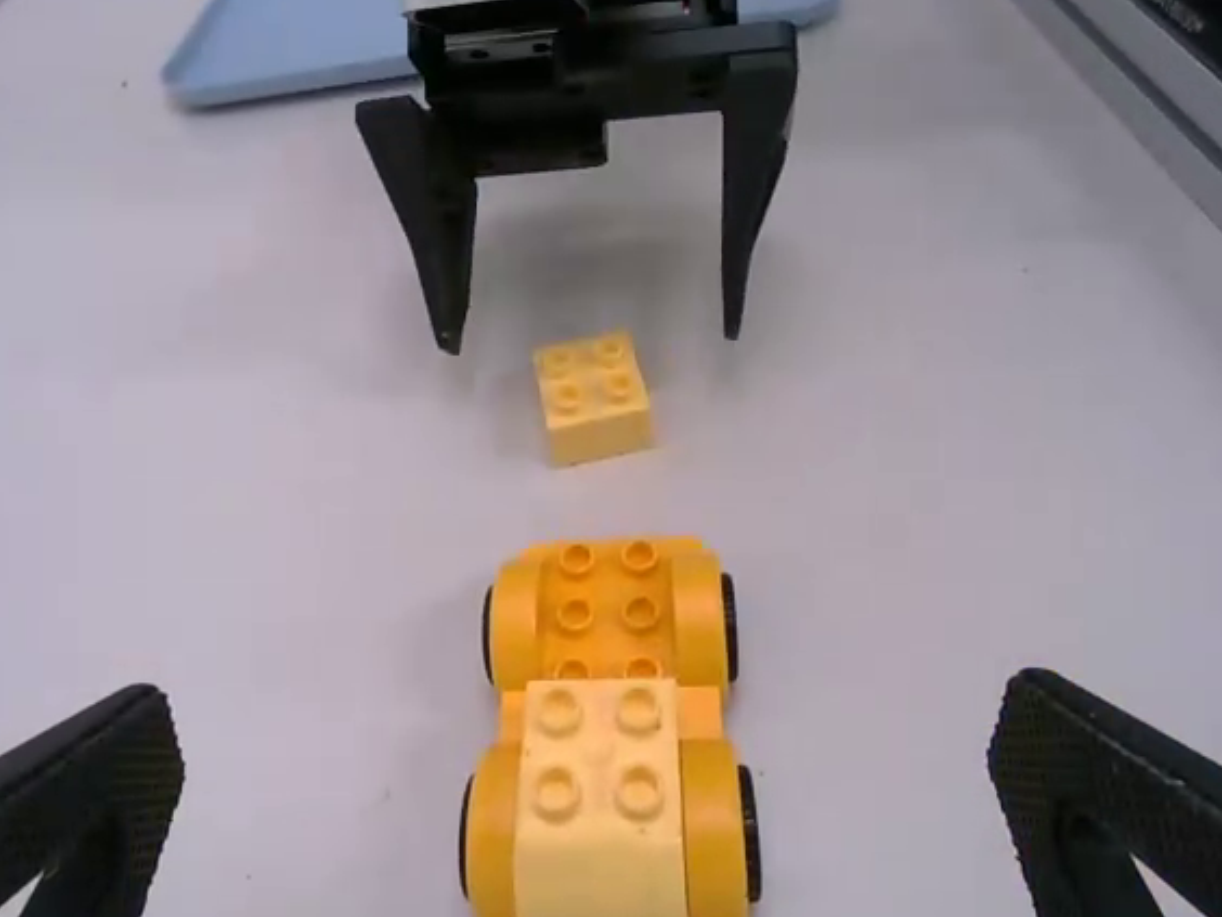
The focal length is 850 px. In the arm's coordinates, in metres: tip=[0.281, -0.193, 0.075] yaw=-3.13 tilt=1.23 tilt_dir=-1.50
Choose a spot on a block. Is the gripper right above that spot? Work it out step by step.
Block: at (594, 397)
Going straight down, the gripper lands at: (667, 914)
Offset right in the picture ≈ -0.013 m
Offset up in the picture ≈ 0.145 m
Picture right, in the arm's axes = (cos(yaw), sin(yaw)) = (cos(-3.13), sin(-3.13)) = (-1.000, -0.012)
Picture up, in the arm's axes = (-sin(yaw), cos(yaw)) = (0.012, -1.000)
Move = offset right × picture right + offset up × picture up = -0.013 × (-1.000, -0.012) + 0.145 × (0.012, -1.000) = (0.015, -0.145) m
New position = tip + move = (0.281, -0.193) + (0.015, -0.145) = (0.296, -0.338) m
Length of the move = √(0.015² + (-0.145)²) = 0.146 m
Lined up (within 0.02 m)? 0.146 ≥ 0.02, so no
